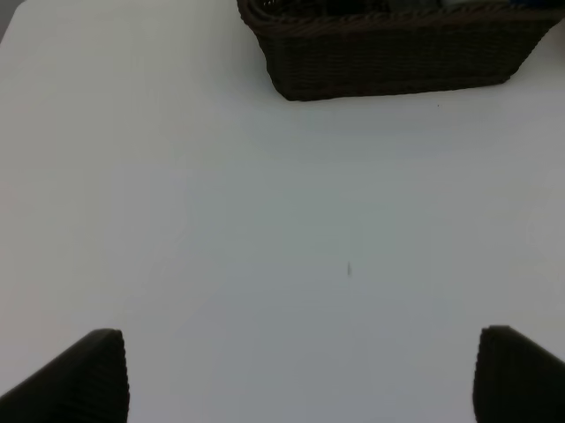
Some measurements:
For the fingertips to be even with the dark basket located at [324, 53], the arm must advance 0.377 m.
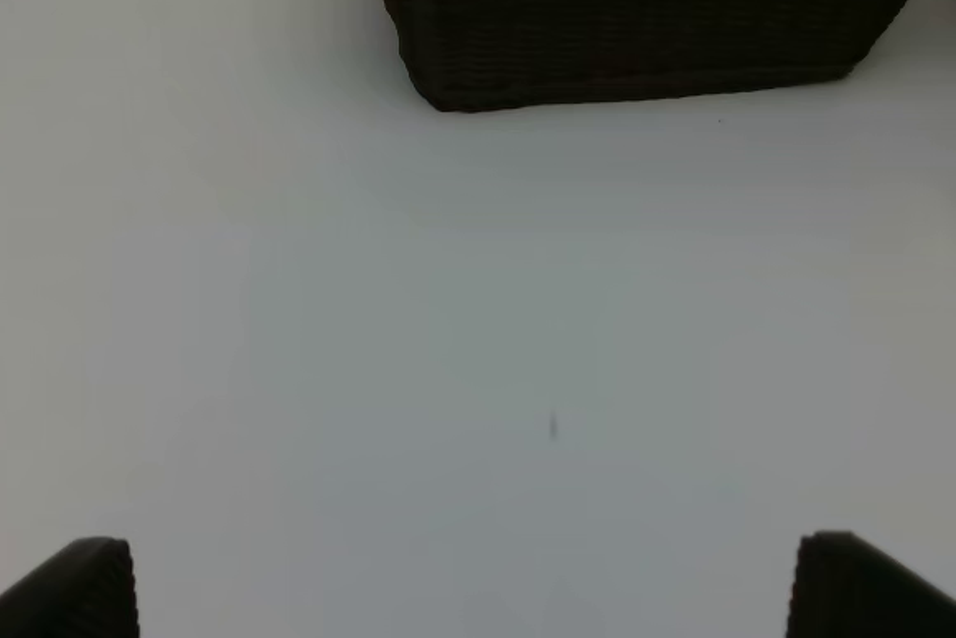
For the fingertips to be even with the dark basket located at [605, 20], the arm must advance 0.382 m.
